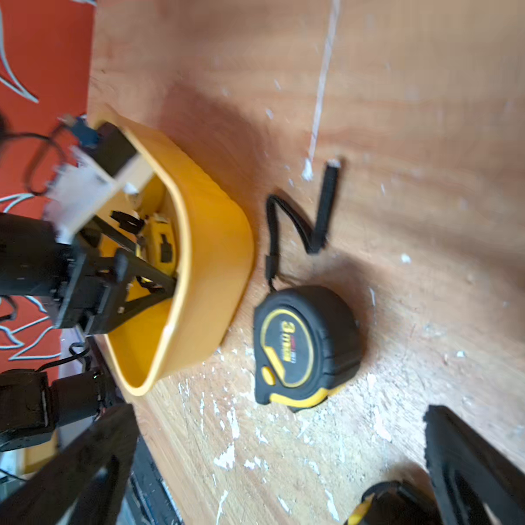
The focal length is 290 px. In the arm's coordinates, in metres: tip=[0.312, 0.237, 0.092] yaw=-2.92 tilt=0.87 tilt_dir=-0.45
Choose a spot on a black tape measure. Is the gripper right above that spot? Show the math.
Black tape measure: at (306, 336)
Where the gripper would land: (391, 364)
Gap right in the image ≈ -0.028 m
Gap up in the image ≈ 0.015 m
Image right, in the arm's axes = (cos(yaw), sin(yaw)) = (cos(-2.92), sin(-2.92)) = (-0.976, -0.220)
Image up, in the arm's axes = (-sin(yaw), cos(yaw)) = (0.220, -0.976)
Move = gap right · image right + gap up · image up = -0.028 · (-0.976, -0.220) + 0.015 · (0.220, -0.976) = (0.031, -0.008) m
New position = tip + move = (0.312, 0.237) + (0.031, -0.008) = (0.343, 0.229) m
Length of the move = √(0.031² + (-0.008)²) = 0.032 m
Lined up (within 0.02 m)? 0.032 ≥ 0.02, so no
